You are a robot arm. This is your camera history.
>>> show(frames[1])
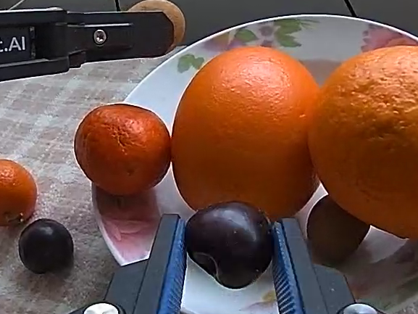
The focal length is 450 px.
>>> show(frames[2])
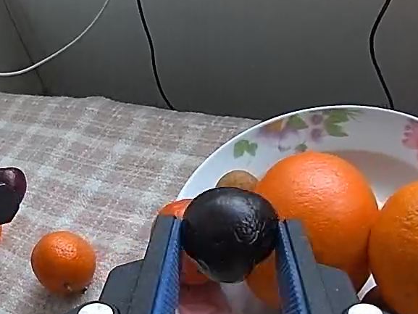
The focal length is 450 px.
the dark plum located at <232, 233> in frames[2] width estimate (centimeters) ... 2.5
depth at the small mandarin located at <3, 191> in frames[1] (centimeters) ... 20.8
